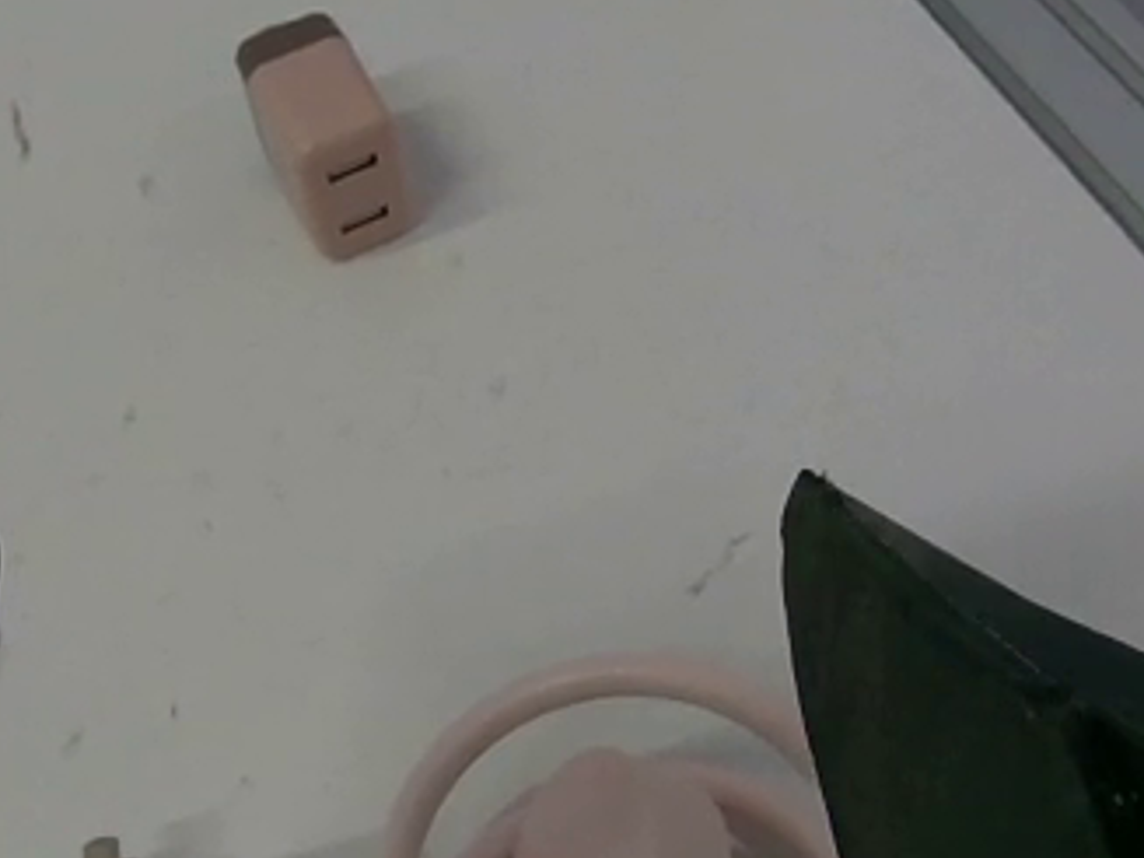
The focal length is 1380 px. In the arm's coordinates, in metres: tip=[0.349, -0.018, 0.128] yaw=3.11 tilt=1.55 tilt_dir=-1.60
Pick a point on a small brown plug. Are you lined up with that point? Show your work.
Small brown plug: pixel (323, 120)
Going straight down, the gripper lands at: (493, 848)
Gap right in the image ≈ -0.032 m
Gap up in the image ≈ 0.159 m
Image right, in the arm's axes = (cos(yaw), sin(yaw)) = (cos(3.11), sin(3.11)) = (-1.000, 0.032)
Image up, in the arm's axes = (-sin(yaw), cos(yaw)) = (-0.032, -1.000)
Move = gap right × image right + gap up × image up = -0.032 × (-1.000, 0.032) + 0.159 × (-0.032, -1.000) = (0.027, -0.160) m
New position = tip + move = (0.349, -0.018) + (0.027, -0.160) = (0.376, -0.178) m
Distance to move = √(0.027² + (-0.160)²) = 0.162 m
Lined up (within 0.02 m)? 0.162 ≥ 0.02, so no
